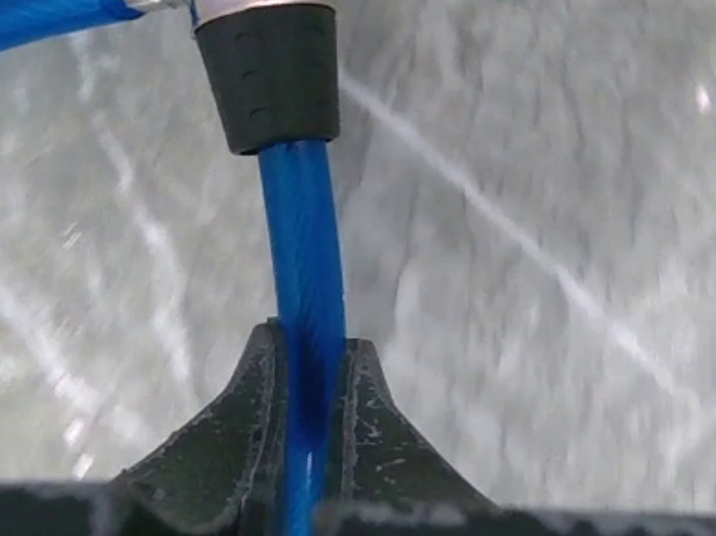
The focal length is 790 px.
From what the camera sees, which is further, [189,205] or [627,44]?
[189,205]

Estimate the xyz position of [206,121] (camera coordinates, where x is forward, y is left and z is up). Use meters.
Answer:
(0.182, 0.035, 0.034)

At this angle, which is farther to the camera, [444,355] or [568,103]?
[444,355]

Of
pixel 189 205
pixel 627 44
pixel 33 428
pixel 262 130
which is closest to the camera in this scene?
pixel 262 130

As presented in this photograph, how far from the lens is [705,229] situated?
0.584 feet

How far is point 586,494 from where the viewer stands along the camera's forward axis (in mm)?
201

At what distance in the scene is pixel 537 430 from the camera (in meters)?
0.197

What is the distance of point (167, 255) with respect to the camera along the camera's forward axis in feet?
0.634

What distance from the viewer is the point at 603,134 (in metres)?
0.174

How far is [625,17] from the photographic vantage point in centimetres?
16.6

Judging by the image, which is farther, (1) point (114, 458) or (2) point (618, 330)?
(1) point (114, 458)

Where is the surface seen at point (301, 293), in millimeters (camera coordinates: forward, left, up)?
(133, 9, -4)

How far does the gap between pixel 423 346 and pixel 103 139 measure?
0.091 metres

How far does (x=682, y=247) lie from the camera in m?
0.180

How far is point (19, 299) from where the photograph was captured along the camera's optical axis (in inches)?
7.92

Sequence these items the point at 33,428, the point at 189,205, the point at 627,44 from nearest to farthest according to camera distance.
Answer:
the point at 627,44
the point at 189,205
the point at 33,428

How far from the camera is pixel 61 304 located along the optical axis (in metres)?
0.200

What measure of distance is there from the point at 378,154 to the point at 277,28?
0.061 m

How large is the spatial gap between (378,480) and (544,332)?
0.116 m

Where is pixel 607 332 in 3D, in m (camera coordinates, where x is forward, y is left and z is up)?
(0.188, -0.059, -0.015)

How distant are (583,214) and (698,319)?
1.48 inches

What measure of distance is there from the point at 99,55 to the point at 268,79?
74 mm

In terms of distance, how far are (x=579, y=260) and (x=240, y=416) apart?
0.108 m
